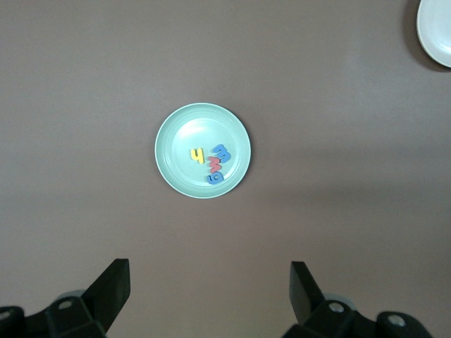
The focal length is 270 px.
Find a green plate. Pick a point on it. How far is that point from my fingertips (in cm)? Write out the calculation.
Where the fingertips would meet: pixel (210, 275), depth ~ 16.4 cm
Green plate: pixel (176, 173), depth ~ 59.2 cm
Ahead = object depth - fingertip depth = 59.2 - 16.4 = 42.8 cm
Right of the fingertips ~ -10.0 cm
Down from the fingertips ~ -5.9 cm
Total distance = sqrt(ahead**2 + right**2 + down**2) = sqrt(42.8**2 + (-10.0)**2 + (-5.9)**2) = 44.3 cm
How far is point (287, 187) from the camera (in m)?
0.600
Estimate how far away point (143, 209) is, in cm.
61.8
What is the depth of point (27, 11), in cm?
55.4
